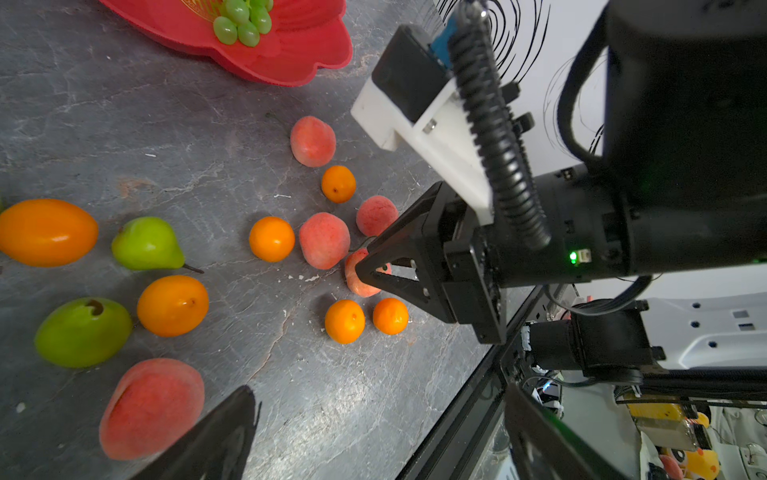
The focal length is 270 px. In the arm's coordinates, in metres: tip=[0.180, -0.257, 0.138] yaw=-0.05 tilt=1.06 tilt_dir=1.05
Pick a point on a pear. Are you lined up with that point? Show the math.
Pear: pixel (145, 244)
Going straight down, the gripper lands at: (264, 383)
Offset right in the image ~ -0.084 m
Offset up in the image ~ 0.068 m
Image right, in the arm's axes = (cos(yaw), sin(yaw)) = (cos(-0.05), sin(-0.05)) = (0.999, -0.050)
Image up, in the arm's axes = (-sin(yaw), cos(yaw)) = (0.050, 0.999)
Move = offset right * image right + offset up * image up = -0.084 * (0.999, -0.050) + 0.068 * (0.050, 0.999) = (-0.081, 0.072) m
Target = tip + move = (0.180, -0.257) + (-0.081, 0.072) = (0.099, -0.185) m
Distance to move = sqrt((-0.081)**2 + 0.072**2) = 0.108 m
Lined up (within 0.02 m)? 0.108 >= 0.02, so no
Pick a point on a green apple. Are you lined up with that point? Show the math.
Green apple: pixel (84, 332)
Going straight down, the gripper lands at: (264, 383)
Offset right in the image ~ -0.094 m
Offset up in the image ~ 0.022 m
Image right, in the arm's axes = (cos(yaw), sin(yaw)) = (cos(-0.05), sin(-0.05)) = (0.999, -0.050)
Image up, in the arm's axes = (-sin(yaw), cos(yaw)) = (0.050, 0.999)
Move = offset right * image right + offset up * image up = -0.094 * (0.999, -0.050) + 0.022 * (0.050, 0.999) = (-0.093, 0.027) m
Target = tip + move = (0.180, -0.257) + (-0.093, 0.027) = (0.087, -0.230) m
Distance to move = sqrt((-0.093)**2 + 0.027**2) = 0.097 m
Lined up (within 0.02 m)? 0.097 >= 0.02, so no
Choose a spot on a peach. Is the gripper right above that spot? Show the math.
Peach: pixel (323, 234)
Going straight down, the gripper lands at: (264, 383)
Offset right in the image ~ 0.017 m
Offset up in the image ~ 0.099 m
Image right, in the arm's axes = (cos(yaw), sin(yaw)) = (cos(-0.05), sin(-0.05)) = (0.999, -0.050)
Image up, in the arm's axes = (-sin(yaw), cos(yaw)) = (0.050, 0.999)
Move = offset right * image right + offset up * image up = 0.017 * (0.999, -0.050) + 0.099 * (0.050, 0.999) = (0.022, 0.098) m
Target = tip + move = (0.180, -0.257) + (0.022, 0.098) = (0.202, -0.159) m
Distance to move = sqrt(0.022**2 + 0.098**2) = 0.100 m
Lined up (within 0.02 m)? 0.100 >= 0.02, so no
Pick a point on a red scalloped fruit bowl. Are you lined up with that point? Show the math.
Red scalloped fruit bowl: pixel (307, 42)
Going straight down, the gripper lands at: (264, 383)
Offset right in the image ~ -0.013 m (measured parallel to the ground, though from here the point appears right of the landing spot)
Offset up in the image ~ 0.310 m
Image right, in the arm's axes = (cos(yaw), sin(yaw)) = (cos(-0.05), sin(-0.05)) = (0.999, -0.050)
Image up, in the arm's axes = (-sin(yaw), cos(yaw)) = (0.050, 0.999)
Move = offset right * image right + offset up * image up = -0.013 * (0.999, -0.050) + 0.310 * (0.050, 0.999) = (0.003, 0.310) m
Target = tip + move = (0.180, -0.257) + (0.003, 0.310) = (0.183, 0.053) m
Distance to move = sqrt(0.003**2 + 0.310**2) = 0.310 m
Lined up (within 0.02 m)? 0.310 >= 0.02, so no
